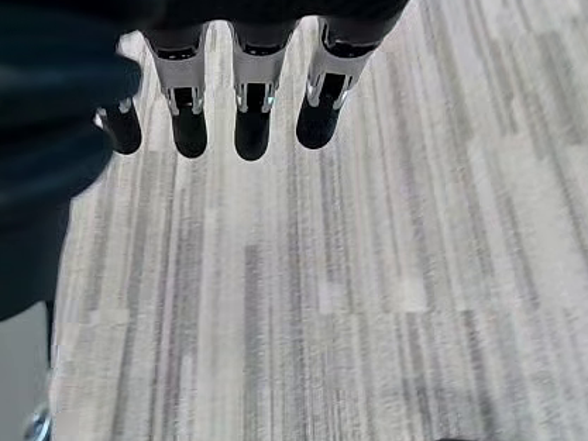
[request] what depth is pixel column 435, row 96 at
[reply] 81.6 centimeters.
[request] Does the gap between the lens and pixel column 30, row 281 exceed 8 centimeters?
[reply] No.
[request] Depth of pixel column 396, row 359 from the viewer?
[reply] 62.0 centimeters.
